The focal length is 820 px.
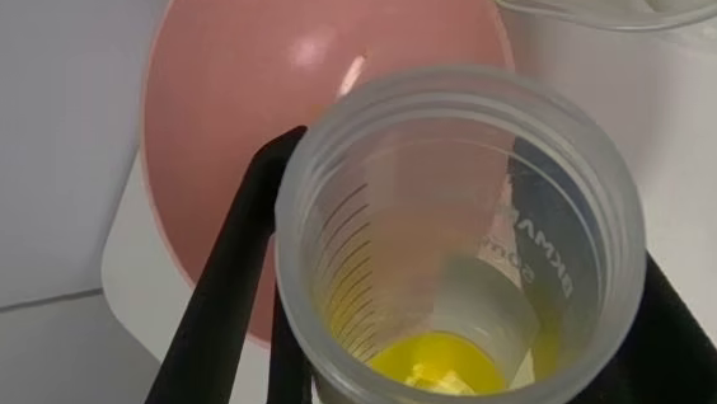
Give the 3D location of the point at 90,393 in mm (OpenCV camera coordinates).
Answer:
(-161, 115, 490)

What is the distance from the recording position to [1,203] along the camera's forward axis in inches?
14.25

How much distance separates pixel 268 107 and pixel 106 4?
3.52 inches

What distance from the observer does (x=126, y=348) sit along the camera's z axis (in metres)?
0.497

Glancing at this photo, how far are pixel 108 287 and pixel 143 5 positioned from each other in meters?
0.157

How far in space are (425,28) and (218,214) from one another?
106 mm

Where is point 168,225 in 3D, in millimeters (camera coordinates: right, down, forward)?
(-70, 9, 303)

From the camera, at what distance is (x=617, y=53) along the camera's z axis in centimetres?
28.8

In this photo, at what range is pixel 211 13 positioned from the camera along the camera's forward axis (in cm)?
30.3

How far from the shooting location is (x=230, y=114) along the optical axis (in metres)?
0.326

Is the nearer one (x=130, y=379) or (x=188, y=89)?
(x=188, y=89)

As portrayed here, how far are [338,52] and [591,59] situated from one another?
97mm

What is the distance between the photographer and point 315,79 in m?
0.330

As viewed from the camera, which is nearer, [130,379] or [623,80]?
[623,80]

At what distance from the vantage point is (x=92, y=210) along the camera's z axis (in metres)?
0.411

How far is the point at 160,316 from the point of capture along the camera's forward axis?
0.425 meters
